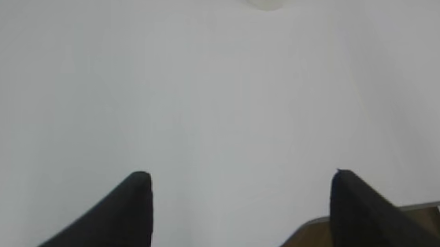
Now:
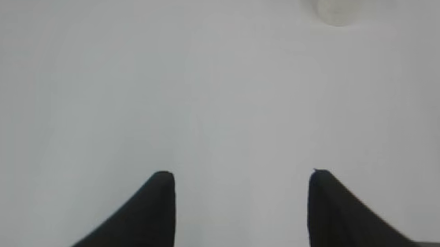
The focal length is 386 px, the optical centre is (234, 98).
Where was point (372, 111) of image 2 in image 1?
[313, 90]
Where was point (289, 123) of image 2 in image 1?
[235, 115]
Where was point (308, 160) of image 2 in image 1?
[258, 148]
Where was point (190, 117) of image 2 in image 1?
[132, 124]
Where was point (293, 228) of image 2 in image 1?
[251, 220]
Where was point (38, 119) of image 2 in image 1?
out of view
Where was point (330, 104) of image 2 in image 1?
[273, 89]
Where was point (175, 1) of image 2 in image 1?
[99, 2]
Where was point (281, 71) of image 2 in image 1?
[220, 63]
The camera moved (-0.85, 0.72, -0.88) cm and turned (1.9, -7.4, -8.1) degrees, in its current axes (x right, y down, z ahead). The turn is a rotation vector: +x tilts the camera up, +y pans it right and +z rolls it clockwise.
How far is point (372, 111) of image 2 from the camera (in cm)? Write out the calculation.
Same point in image 1: (313, 90)
Lens distortion: small
Corrected for the turn = (313, 90) rotated by (-1.9, 7.4, 8.1) degrees = (366, 118)
Parallax in y = 118 - 111 = 7 px, too small to triangulate
Depth: about 39.6 cm
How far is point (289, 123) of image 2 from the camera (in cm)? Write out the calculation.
Same point in image 1: (235, 115)
Lens distortion: small
Corrected for the turn = (235, 115) rotated by (-1.9, 7.4, 8.1) degrees = (282, 132)
Parallax in y = 132 - 123 = 9 px, too small to triangulate
Depth: about 38.4 cm
